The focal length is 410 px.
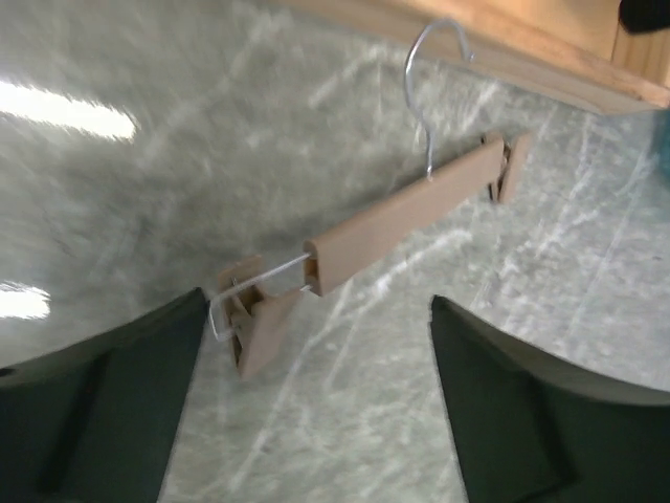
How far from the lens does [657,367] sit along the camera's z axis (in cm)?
56.9

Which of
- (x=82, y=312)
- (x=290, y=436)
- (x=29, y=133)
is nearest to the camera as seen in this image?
(x=29, y=133)

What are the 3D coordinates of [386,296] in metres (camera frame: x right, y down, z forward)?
(0.038, 0.030, 0.296)

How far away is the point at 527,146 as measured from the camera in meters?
0.319

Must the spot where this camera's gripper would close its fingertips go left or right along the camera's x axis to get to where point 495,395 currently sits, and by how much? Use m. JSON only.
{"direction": "right", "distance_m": 0.042}

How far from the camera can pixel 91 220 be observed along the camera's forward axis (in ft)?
0.642

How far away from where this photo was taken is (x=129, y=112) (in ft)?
0.639

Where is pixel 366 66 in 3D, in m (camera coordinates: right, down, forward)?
(0.021, -0.116, 0.253)

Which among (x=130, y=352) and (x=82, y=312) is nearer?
(x=130, y=352)

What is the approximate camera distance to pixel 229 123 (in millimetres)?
219

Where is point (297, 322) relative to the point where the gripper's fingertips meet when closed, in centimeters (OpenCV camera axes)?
(-1.7, 2.6, 11.4)

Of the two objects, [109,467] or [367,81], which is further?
[367,81]

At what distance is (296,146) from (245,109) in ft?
0.117

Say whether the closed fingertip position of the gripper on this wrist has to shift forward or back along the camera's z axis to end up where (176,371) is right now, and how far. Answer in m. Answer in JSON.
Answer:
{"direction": "back", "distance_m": 0.025}

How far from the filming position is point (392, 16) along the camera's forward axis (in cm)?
21.8

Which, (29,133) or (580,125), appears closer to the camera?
(29,133)

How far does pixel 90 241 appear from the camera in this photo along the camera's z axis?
19.7 centimetres

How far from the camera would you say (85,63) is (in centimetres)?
18.3

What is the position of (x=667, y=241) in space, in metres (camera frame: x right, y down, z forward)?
(0.419, -0.016, 0.508)

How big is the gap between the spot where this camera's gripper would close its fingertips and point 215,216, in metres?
0.103

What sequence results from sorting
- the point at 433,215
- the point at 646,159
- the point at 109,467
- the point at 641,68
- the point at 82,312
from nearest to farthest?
the point at 109,467, the point at 82,312, the point at 433,215, the point at 641,68, the point at 646,159

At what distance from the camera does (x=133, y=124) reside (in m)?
0.197

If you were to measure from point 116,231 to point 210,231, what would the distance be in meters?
0.046

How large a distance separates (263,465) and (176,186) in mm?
189

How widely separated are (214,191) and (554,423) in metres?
0.195

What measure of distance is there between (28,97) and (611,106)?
412 mm

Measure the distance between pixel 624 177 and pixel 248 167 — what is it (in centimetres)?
40.8
